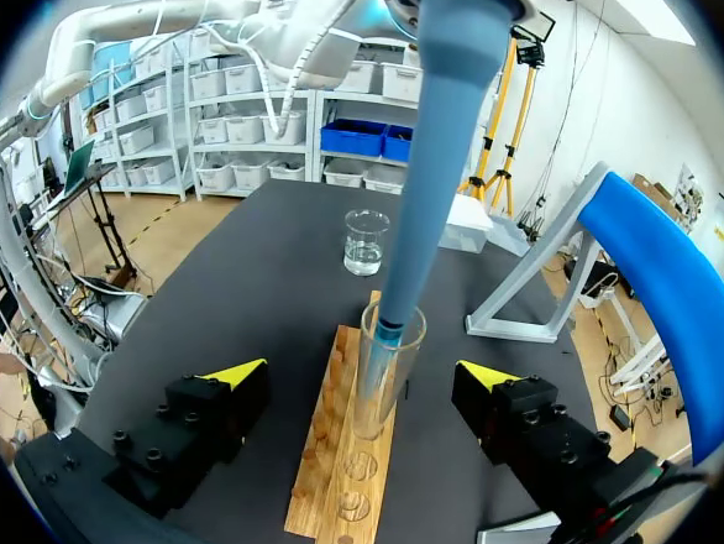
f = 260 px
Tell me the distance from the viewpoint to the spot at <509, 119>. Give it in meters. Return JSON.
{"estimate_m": 1.632}
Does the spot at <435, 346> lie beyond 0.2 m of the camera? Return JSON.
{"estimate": true}
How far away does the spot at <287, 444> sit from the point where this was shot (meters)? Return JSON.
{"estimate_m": 0.207}
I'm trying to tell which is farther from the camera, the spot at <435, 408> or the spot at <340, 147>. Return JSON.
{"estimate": "spot at <340, 147>"}
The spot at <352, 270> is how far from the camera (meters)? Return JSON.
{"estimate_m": 0.402}
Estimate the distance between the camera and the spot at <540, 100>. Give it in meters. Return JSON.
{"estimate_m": 1.469}
